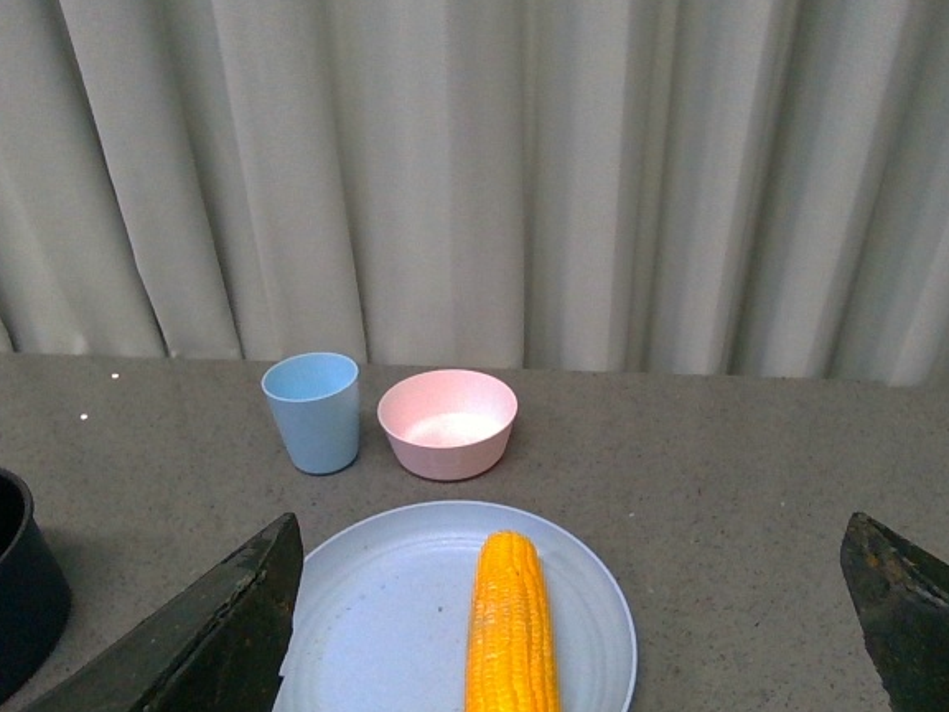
range to the corn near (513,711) from gripper tips ... 26 centimetres.
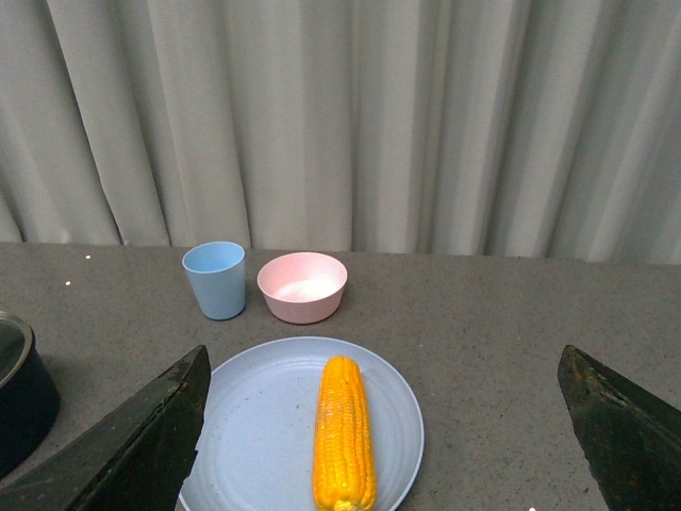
range to the corn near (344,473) from gripper tips ... 26 centimetres.
